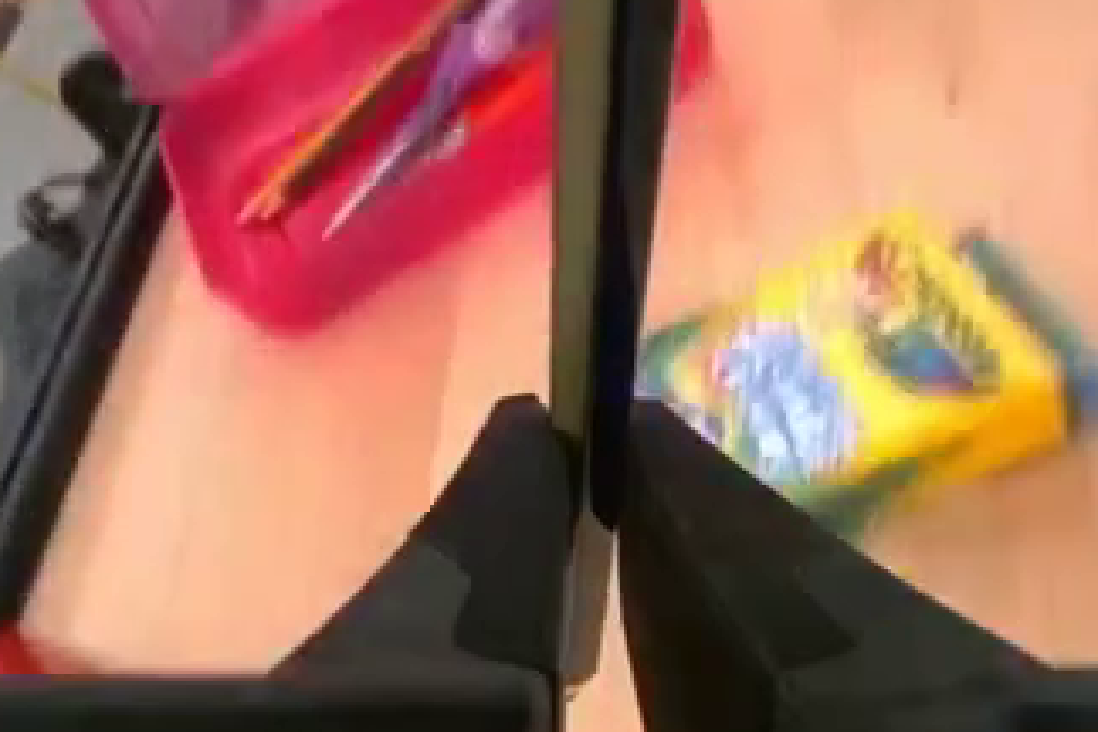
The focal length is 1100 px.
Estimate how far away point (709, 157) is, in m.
0.380
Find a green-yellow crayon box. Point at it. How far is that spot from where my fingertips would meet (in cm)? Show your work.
Where the fingertips would meet: pixel (595, 456), depth ≈ 11.0 cm
Green-yellow crayon box: pixel (896, 371), depth ≈ 27.2 cm
Forward = object depth - fingertip depth = 27.2 - 11.0 = 16.2 cm
Right of the fingertips ≈ 9.0 cm
Down from the fingertips ≈ 0.8 cm
Total distance = √(forward² + right² + down²) = √(16.2² + 9.0² + 0.8²) = 18.5 cm
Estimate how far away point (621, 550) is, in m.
0.095
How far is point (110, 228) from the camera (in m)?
0.477
